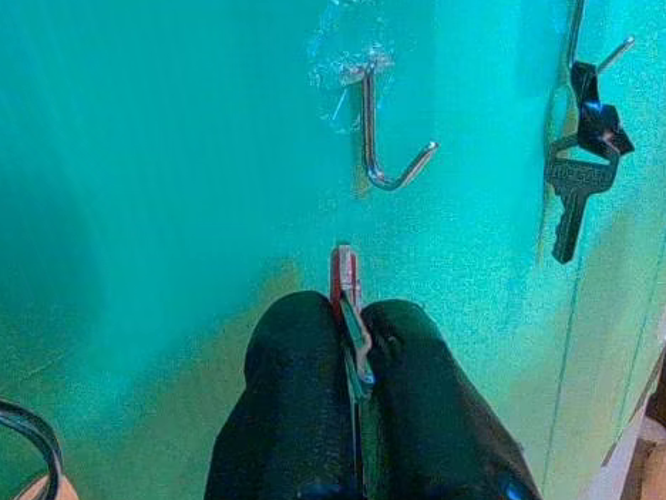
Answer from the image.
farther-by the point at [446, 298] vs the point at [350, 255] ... 2.5in
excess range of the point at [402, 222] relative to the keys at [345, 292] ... 1.6in
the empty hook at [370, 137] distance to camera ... 4.7in
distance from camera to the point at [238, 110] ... 3.8in
